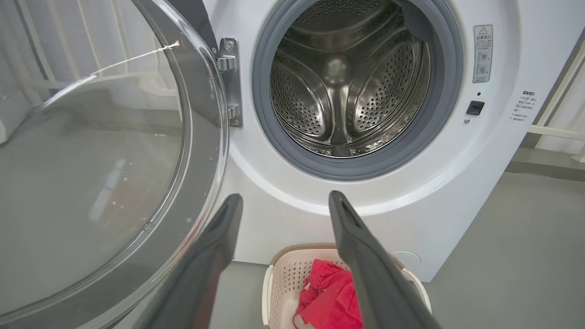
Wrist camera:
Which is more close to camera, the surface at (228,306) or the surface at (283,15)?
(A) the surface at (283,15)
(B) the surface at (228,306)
(A) the surface at (283,15)
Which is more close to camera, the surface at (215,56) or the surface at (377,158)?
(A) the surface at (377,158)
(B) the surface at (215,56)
(B) the surface at (215,56)
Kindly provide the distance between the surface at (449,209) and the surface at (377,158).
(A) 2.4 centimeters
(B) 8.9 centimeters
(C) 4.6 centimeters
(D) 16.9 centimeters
(D) 16.9 centimeters
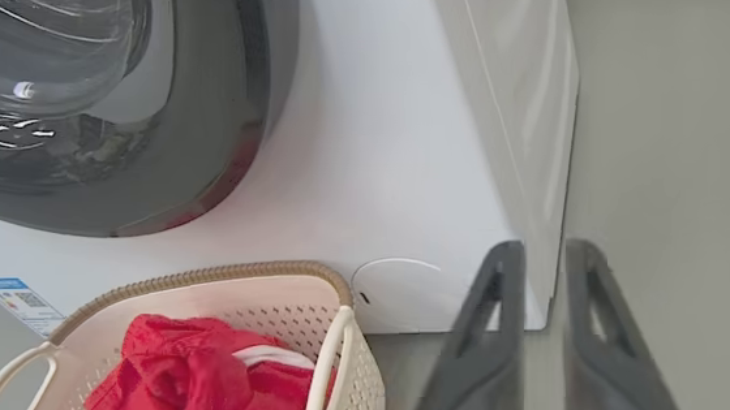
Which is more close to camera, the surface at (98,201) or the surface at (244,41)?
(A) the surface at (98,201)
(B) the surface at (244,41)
(B) the surface at (244,41)
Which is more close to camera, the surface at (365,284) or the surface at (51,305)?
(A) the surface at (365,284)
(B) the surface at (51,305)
(A) the surface at (365,284)
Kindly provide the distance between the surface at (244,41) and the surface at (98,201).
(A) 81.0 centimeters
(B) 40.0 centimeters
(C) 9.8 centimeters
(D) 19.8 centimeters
(D) 19.8 centimeters
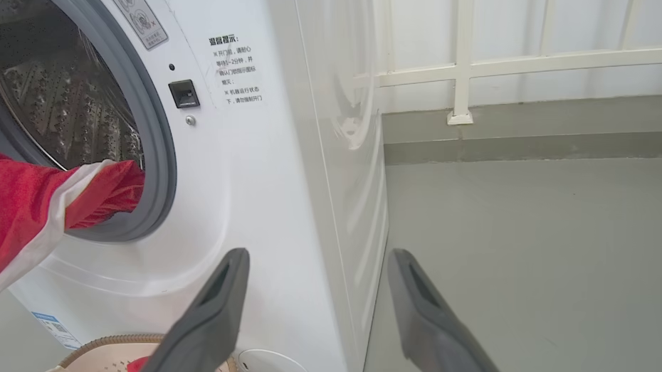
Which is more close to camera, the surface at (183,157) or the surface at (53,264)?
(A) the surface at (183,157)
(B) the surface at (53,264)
(A) the surface at (183,157)
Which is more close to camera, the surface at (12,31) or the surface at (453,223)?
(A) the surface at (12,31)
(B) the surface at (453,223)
(A) the surface at (12,31)
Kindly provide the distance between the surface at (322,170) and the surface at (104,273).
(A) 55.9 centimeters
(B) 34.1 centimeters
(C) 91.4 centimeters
(B) 34.1 centimeters
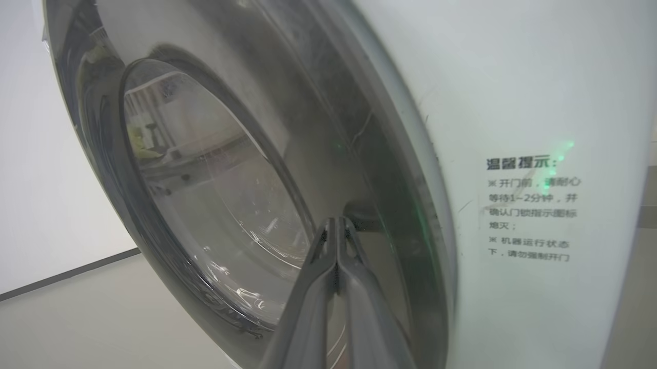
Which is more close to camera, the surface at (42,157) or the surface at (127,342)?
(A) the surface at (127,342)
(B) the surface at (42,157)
(A) the surface at (127,342)
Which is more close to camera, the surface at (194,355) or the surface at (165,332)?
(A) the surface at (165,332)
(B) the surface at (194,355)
(B) the surface at (194,355)
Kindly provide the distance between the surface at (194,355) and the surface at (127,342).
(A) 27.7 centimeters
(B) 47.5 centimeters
(A) 27.7 centimeters
